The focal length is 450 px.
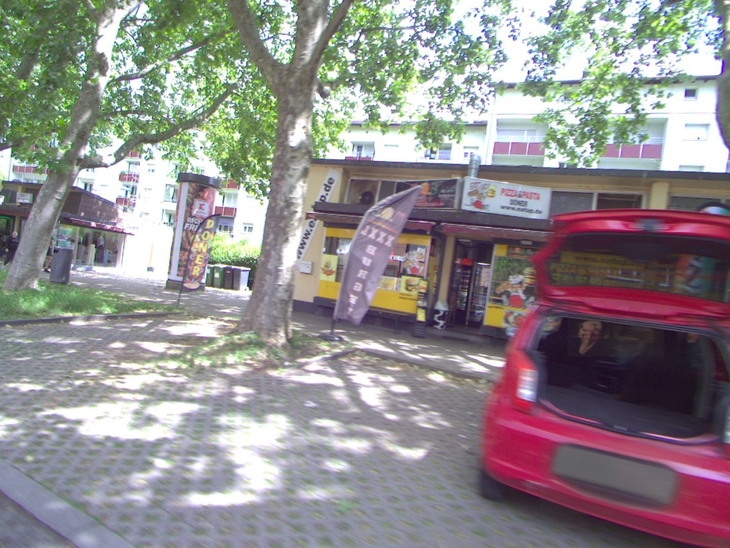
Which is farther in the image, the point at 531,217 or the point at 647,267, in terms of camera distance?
the point at 531,217

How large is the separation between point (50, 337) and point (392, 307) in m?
7.26

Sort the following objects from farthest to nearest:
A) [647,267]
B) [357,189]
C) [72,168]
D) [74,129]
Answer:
[357,189]
[74,129]
[72,168]
[647,267]

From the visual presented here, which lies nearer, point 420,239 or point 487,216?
point 487,216

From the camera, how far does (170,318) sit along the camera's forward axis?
947 cm

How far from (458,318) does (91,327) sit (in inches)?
406

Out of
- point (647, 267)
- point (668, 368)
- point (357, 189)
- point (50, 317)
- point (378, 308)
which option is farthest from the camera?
point (357, 189)

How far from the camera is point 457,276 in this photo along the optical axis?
14727mm

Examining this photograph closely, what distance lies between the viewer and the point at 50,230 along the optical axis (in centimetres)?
919

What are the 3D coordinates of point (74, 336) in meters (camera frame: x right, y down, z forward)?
(-4.61, 0.95, 6.90)

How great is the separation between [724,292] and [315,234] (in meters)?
11.1

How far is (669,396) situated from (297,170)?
5361 mm

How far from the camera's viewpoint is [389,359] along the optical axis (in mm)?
7472

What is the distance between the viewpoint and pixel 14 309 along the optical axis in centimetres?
751

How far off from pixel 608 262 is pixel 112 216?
26.0 m

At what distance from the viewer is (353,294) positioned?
27.8 feet

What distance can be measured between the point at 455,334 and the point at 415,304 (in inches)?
49.5

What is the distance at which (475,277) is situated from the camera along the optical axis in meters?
14.4

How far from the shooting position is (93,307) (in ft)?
28.8

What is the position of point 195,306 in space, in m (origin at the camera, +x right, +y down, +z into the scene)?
(-4.48, 0.82, 11.64)

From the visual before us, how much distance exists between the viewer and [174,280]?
53.8 feet

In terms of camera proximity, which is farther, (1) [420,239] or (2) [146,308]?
(1) [420,239]

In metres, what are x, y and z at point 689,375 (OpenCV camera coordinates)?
(2.41, 0.73, 3.45)
